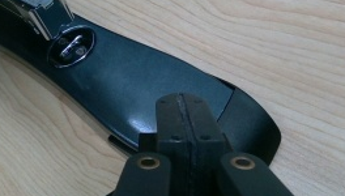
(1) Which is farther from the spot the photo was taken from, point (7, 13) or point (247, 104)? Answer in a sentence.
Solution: From the camera's viewpoint, the farther of point (7, 13) and point (247, 104) is point (7, 13).
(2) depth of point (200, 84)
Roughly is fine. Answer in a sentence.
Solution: Seen from the camera, point (200, 84) lies at a depth of 12 centimetres.
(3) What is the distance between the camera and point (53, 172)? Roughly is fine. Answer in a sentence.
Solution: The range from the camera to point (53, 172) is 13 centimetres.
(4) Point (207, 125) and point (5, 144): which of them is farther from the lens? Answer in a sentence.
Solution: Out of point (207, 125) and point (5, 144), the one further from the camera is point (5, 144).
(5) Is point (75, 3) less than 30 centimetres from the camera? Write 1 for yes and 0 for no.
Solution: 1
